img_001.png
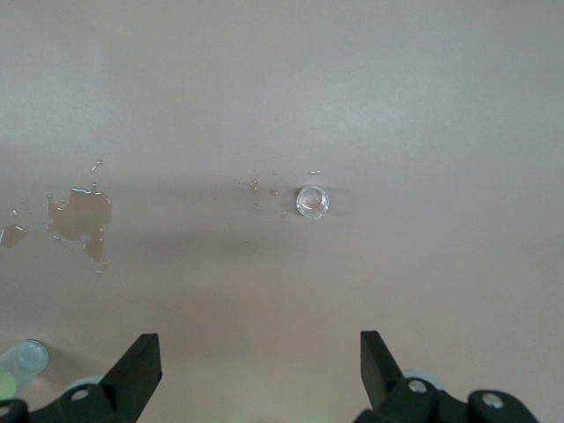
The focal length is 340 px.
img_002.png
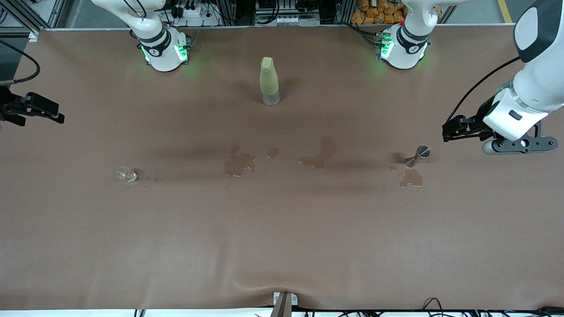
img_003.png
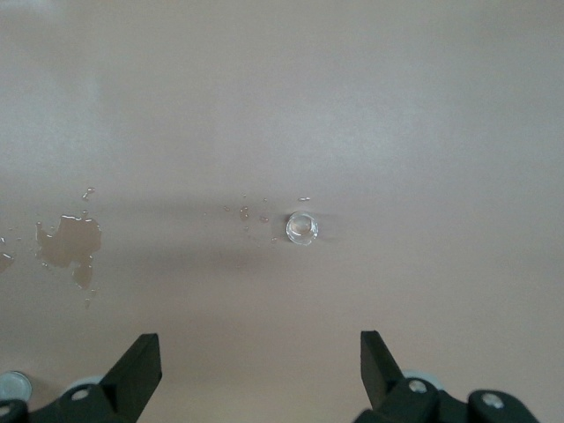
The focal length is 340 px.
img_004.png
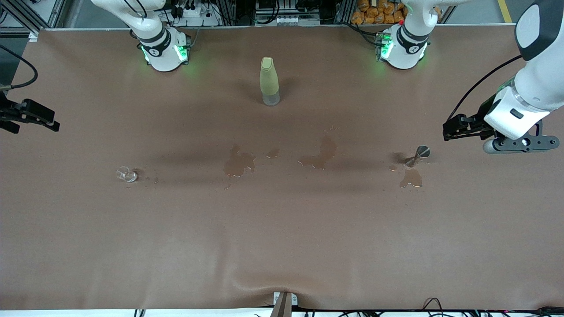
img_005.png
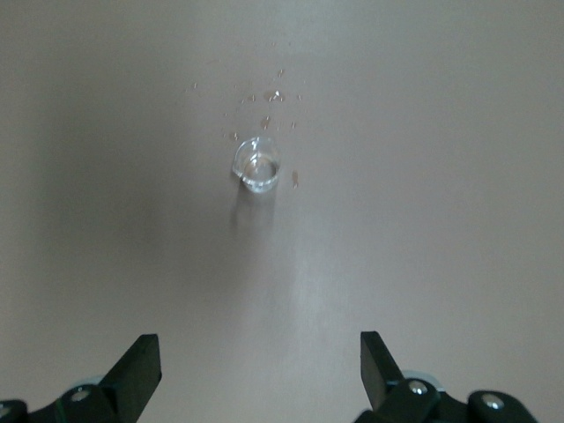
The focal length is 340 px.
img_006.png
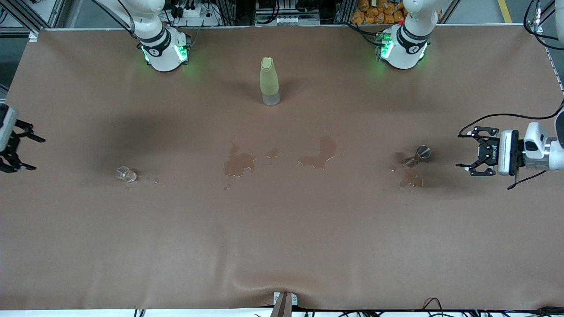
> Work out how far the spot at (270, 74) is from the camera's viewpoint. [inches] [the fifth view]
16.9
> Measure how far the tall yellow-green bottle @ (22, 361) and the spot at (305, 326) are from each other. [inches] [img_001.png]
21.1
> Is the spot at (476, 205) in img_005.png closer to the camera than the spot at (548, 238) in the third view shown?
yes
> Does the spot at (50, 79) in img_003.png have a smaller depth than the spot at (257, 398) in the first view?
yes
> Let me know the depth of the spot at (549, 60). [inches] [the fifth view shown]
17.8
